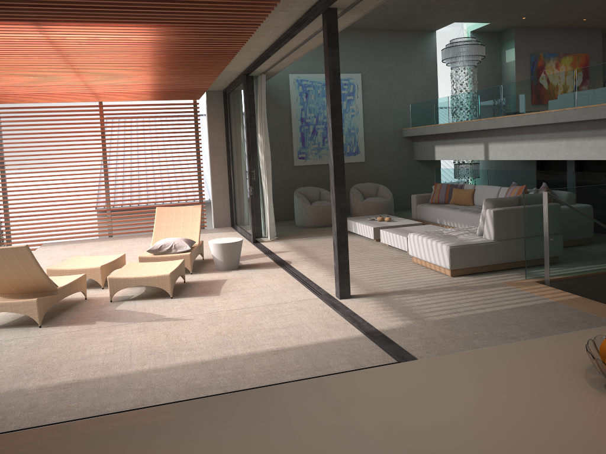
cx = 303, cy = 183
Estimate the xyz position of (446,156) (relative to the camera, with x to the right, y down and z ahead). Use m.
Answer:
(3.10, -0.58, 11.29)

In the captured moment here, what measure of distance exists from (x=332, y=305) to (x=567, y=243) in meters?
2.86

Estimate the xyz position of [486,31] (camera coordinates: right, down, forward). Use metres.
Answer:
(4.59, -3.79, 13.06)

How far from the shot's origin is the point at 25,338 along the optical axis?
4.72m

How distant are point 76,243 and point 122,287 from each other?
16.7 ft

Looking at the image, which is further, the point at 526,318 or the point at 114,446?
the point at 526,318

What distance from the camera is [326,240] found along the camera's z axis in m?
8.92

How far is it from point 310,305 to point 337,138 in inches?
67.5

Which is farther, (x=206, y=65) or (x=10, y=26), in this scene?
(x=206, y=65)

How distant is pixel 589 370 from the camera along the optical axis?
141cm

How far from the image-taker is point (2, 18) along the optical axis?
4.31 metres

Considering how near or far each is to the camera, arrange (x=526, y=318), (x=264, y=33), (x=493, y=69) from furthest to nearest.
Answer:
(x=493, y=69) > (x=264, y=33) > (x=526, y=318)

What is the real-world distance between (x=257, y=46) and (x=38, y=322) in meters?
4.13

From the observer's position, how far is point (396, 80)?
12.4 meters

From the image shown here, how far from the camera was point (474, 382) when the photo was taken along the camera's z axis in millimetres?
1380

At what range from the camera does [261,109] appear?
9276mm

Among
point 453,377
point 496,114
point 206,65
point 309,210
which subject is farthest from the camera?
point 309,210

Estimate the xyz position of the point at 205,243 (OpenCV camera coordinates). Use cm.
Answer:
(-176, 109, 938)

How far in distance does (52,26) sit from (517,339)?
4.75 metres

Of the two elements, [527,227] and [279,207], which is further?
[279,207]

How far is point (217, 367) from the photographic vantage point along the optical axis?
385 centimetres

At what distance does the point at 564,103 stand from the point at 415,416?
7.83 metres

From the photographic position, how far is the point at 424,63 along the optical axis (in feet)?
41.4
